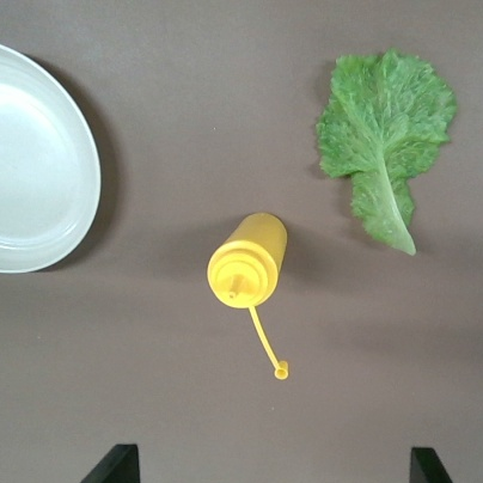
Input: Determine if the beige plate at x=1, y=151 is positioned left of the end effector. Return JSON.
Output: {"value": true}
Input: how much do we shift the wrist sideways to center the fingers on the yellow squeeze bottle
Measure in millimeters. Return JSON. Use signs: + is right.
Output: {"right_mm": -28}
Input: To center the gripper's aim on the beige plate, which vertical direction in the camera picture? Return JSON.
Output: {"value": "up"}
Input: In your own frame, how far and which ways do you need to move to touch the green lettuce leaf (millimeters)? Return JSON. Positive means right and up and forward.
Output: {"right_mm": 80, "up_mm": 171, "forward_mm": 251}
Input: In its own camera frame, must the tool tip rise or drop to point straight at the yellow squeeze bottle? Return JSON.
Output: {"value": "up"}
